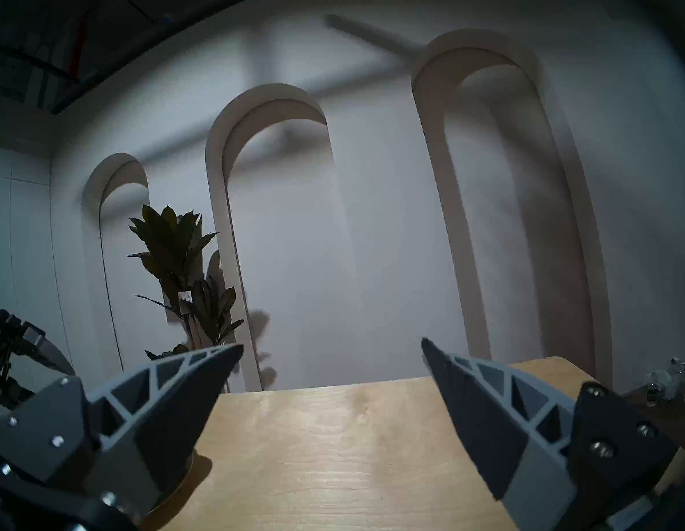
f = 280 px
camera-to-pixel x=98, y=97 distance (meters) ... 1.88
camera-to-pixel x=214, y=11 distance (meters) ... 1.70
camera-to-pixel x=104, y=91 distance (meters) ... 1.87
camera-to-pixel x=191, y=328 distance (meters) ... 1.56
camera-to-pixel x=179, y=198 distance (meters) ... 1.70
